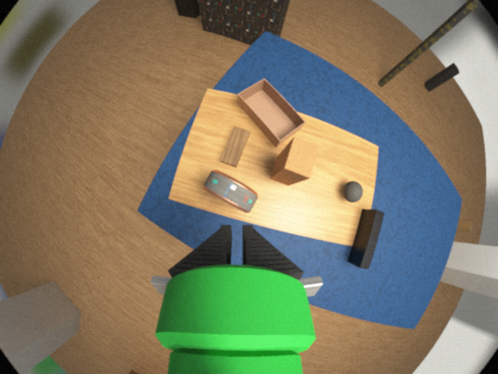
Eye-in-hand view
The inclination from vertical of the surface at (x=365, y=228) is 0°.
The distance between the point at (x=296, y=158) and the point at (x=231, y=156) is 13 cm.
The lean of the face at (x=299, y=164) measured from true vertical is 90°.
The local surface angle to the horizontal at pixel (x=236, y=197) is 20°.
